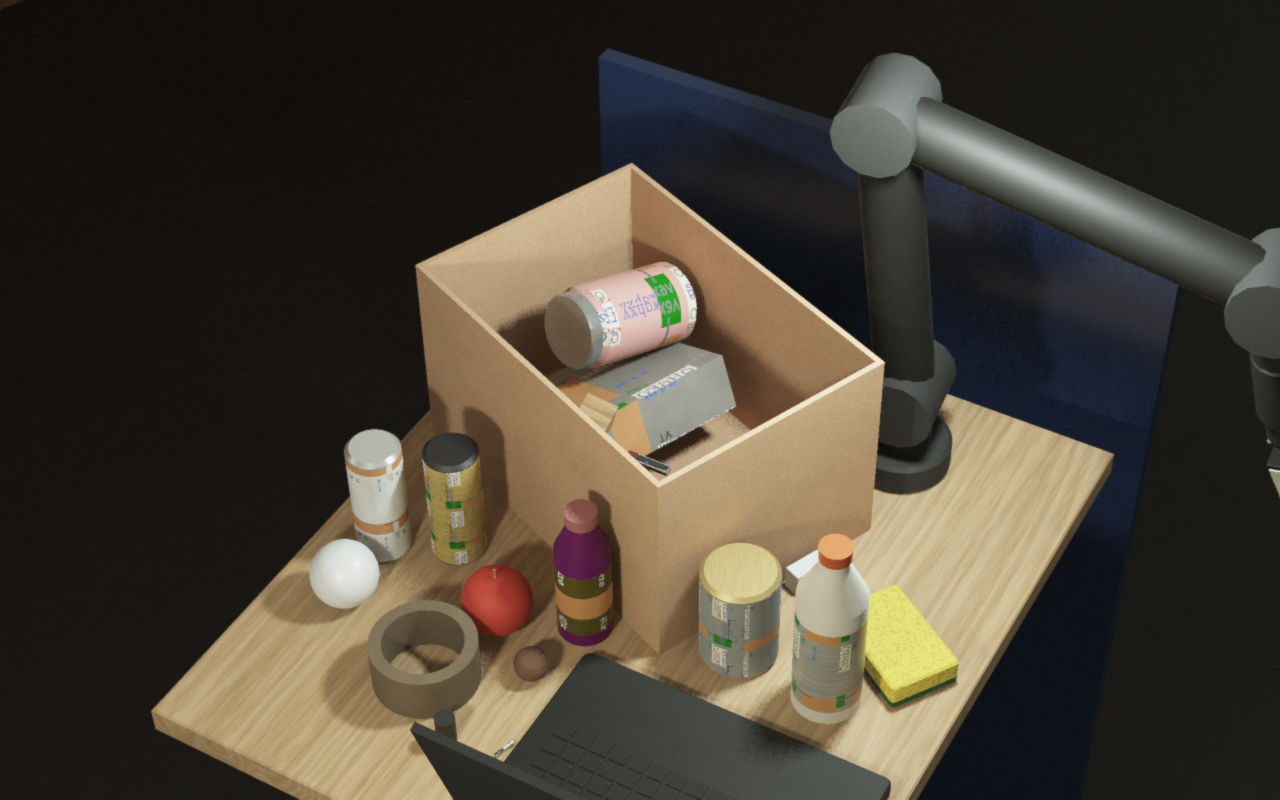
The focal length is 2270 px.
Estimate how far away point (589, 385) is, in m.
2.24
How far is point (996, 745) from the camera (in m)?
2.81
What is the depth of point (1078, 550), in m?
2.52
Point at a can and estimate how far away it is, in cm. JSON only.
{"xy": [454, 498], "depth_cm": 211.4}
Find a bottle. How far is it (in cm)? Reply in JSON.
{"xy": [830, 635], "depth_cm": 195.3}
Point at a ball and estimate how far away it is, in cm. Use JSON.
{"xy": [344, 573], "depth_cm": 209.9}
